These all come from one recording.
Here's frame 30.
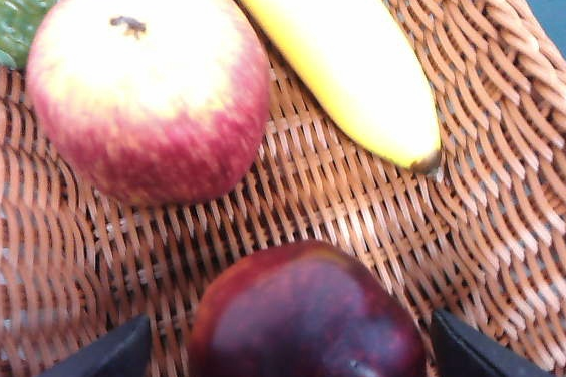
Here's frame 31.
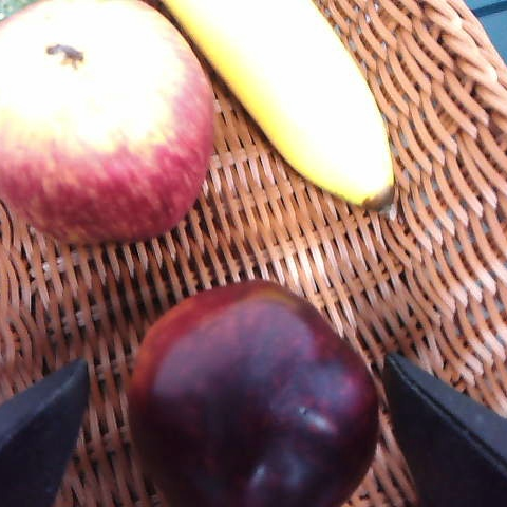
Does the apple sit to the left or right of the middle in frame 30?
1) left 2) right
1) left
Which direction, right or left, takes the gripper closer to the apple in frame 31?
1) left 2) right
1) left
